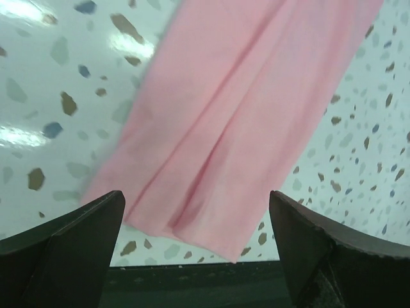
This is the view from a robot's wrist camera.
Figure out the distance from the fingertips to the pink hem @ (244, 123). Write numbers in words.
Fifteen centimetres

